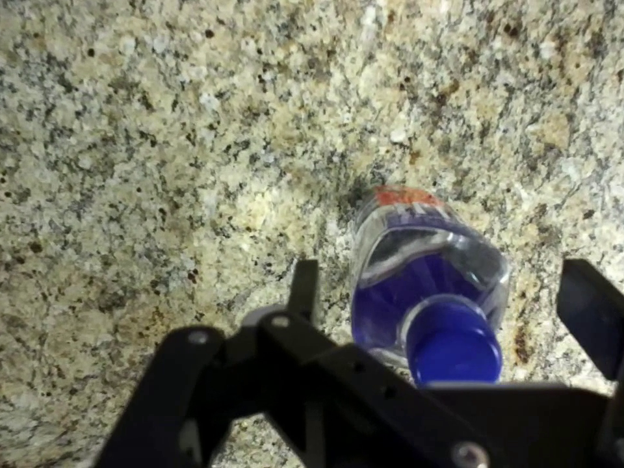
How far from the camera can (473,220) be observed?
1.037ft

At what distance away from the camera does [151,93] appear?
0.314m

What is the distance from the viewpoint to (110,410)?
1.212 ft

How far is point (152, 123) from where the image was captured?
31.8 cm

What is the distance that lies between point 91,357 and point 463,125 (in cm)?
30.8

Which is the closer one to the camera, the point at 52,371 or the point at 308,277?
the point at 308,277

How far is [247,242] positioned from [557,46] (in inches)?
9.31

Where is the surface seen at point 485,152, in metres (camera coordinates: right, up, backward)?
(0.114, 0.054, -0.305)

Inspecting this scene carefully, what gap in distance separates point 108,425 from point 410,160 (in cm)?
29.7

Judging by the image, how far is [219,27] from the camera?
11.85 inches

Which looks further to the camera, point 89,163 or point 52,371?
point 52,371

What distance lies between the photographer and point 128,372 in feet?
1.185

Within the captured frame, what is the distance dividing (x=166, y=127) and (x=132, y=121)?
2.1 centimetres

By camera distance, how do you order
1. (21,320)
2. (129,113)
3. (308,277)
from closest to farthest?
(308,277)
(129,113)
(21,320)

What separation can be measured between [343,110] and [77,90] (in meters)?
0.169

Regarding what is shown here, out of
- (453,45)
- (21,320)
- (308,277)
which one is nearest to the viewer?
(308,277)

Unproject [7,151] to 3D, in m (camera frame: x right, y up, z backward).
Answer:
(-0.197, 0.054, -0.330)

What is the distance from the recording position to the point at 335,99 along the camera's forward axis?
305mm

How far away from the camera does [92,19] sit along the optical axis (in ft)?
1.005

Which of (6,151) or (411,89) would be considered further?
(6,151)

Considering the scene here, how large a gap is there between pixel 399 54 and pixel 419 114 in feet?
0.126

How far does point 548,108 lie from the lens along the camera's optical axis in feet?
0.969

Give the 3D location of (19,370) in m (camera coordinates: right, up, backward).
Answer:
(-0.211, -0.099, -0.367)
